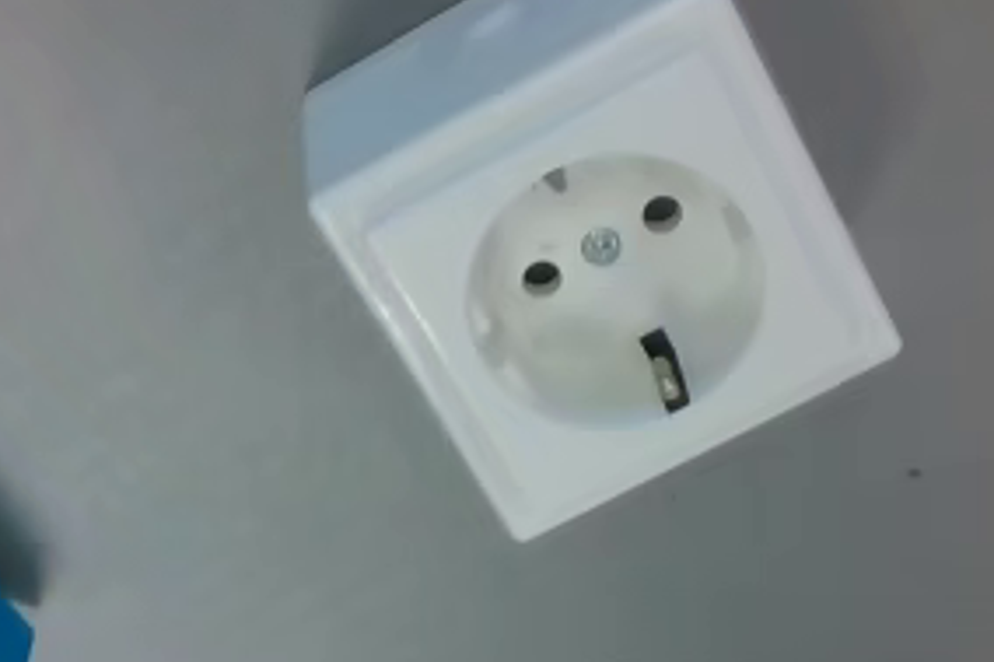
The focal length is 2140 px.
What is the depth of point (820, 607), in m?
0.361
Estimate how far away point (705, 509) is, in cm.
35.2
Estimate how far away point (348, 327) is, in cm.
33.7
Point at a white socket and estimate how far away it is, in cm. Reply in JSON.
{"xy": [568, 190], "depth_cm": 29.0}
